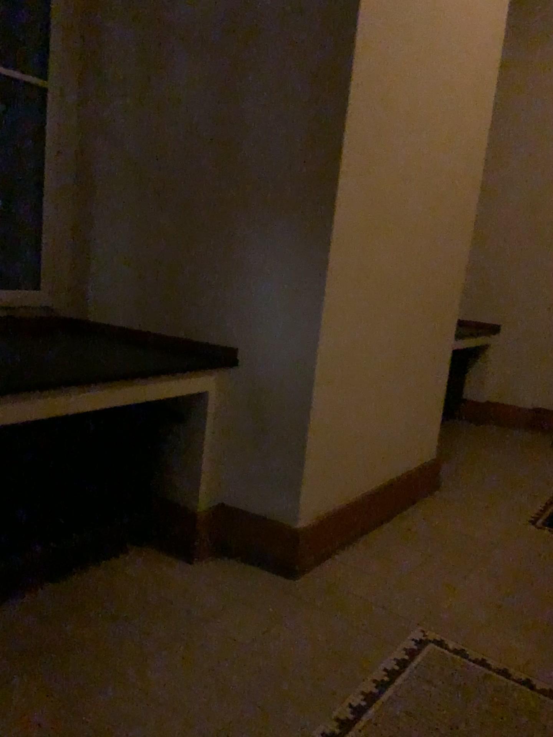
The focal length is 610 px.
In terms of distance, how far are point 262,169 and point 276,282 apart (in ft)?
1.56

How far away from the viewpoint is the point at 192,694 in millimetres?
1899

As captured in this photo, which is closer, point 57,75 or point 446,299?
point 57,75

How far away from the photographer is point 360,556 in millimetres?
2908

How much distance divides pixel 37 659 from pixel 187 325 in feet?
4.80

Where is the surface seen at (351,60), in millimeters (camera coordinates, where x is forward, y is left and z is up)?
(2385, -296, 1169)

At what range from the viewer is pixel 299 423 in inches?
103

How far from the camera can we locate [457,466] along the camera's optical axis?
14.5ft

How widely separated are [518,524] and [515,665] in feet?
4.57

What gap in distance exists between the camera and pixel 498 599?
2656mm

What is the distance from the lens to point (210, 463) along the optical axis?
108 inches

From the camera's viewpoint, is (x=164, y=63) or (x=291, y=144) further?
(x=164, y=63)

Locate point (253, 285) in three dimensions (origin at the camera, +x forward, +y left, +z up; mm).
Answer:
(2652, 95, 327)

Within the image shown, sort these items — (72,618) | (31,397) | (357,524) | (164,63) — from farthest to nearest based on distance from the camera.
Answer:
(357,524) > (164,63) > (72,618) > (31,397)

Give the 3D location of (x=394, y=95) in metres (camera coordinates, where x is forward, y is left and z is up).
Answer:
(2.70, -0.53, 1.17)

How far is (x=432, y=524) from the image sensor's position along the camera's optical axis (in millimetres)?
3385

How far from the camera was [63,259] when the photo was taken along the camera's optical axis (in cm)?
308

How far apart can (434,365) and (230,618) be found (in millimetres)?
2016

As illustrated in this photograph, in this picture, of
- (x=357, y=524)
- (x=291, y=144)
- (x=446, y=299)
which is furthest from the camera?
(x=446, y=299)

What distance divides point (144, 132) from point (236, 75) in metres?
0.53

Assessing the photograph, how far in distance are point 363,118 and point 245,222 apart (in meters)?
0.65

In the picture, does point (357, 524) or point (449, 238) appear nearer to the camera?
point (357, 524)

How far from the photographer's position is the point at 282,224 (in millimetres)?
2562
